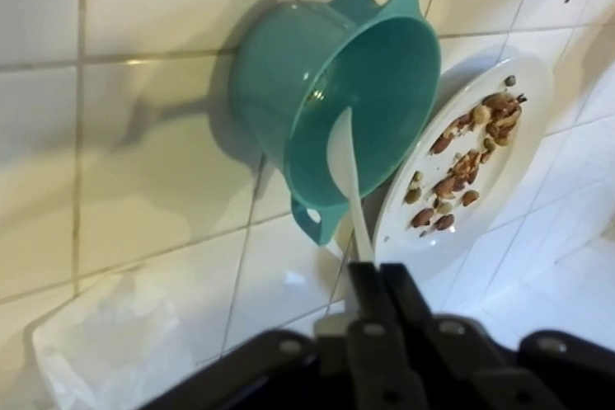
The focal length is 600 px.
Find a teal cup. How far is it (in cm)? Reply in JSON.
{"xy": [269, 92], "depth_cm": 26.0}
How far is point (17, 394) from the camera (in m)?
0.319
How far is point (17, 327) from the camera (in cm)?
29.5
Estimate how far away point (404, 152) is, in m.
0.316
